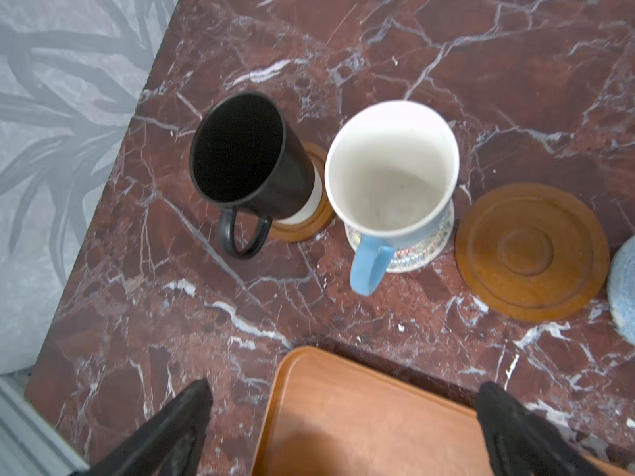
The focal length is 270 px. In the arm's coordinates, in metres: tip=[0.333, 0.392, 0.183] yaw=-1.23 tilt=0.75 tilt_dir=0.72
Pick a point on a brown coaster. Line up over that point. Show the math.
Brown coaster: at (530, 238)
Spot straight below the gripper: (395, 336)
Error right in the image ≈ 0.119 m
Error up in the image ≈ 0.078 m
Image right, in the arm's axes = (cos(yaw), sin(yaw)) = (cos(-1.23), sin(-1.23)) = (0.334, -0.942)
Image up, in the arm's axes = (-sin(yaw), cos(yaw)) = (0.942, 0.334)
Move = error right · image right + error up · image up = 0.119 · (0.334, -0.942) + 0.078 · (0.942, 0.334) = (0.113, -0.086) m
Target = tip + move = (0.333, 0.392) + (0.113, -0.086) = (0.446, 0.306) m
Distance to move = √(0.113² + (-0.086)²) = 0.142 m
Lined up before the move (within 0.02 m)? 0.142 ≥ 0.02, so no
